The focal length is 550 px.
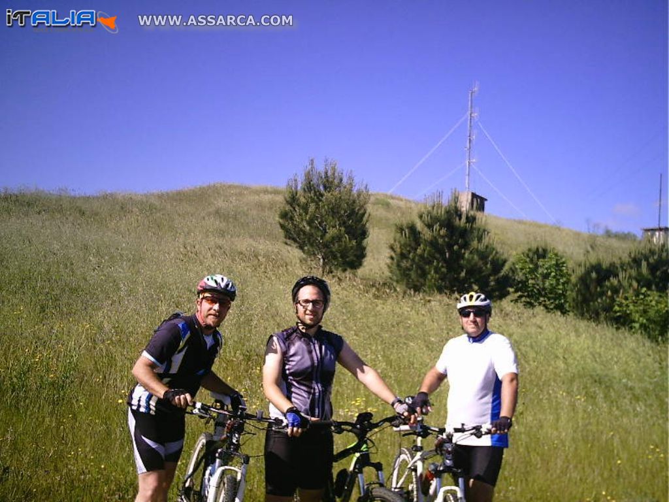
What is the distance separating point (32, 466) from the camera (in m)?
5.26

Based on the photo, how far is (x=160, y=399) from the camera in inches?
133

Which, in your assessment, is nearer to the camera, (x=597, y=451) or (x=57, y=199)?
(x=597, y=451)

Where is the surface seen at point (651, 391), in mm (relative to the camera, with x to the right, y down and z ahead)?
(5579, 2470, 9750)

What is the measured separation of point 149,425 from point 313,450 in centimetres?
105

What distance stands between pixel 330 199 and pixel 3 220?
1221cm

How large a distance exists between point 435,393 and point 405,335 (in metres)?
3.61

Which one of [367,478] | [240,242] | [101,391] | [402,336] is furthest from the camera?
[240,242]

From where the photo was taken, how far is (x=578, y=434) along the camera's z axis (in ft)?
23.9

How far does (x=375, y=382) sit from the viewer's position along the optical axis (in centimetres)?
362

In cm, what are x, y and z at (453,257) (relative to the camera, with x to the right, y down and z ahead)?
(436, 25, 2036)

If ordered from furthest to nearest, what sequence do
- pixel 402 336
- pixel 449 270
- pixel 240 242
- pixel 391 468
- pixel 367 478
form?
pixel 240 242 > pixel 449 270 > pixel 402 336 > pixel 391 468 > pixel 367 478

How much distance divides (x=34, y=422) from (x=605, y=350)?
10663 millimetres

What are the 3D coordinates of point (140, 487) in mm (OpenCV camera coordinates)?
(-1230, 1498, 3500)

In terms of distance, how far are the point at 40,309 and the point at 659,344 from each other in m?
14.0

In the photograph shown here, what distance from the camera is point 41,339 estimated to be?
329 inches

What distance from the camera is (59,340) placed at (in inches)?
329

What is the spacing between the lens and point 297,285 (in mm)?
3516

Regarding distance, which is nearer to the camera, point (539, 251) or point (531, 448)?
point (531, 448)

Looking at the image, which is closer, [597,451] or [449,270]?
[597,451]

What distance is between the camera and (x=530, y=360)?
11.0 m

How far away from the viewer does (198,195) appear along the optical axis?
52.1 meters

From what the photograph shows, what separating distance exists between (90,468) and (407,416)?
11.7 ft
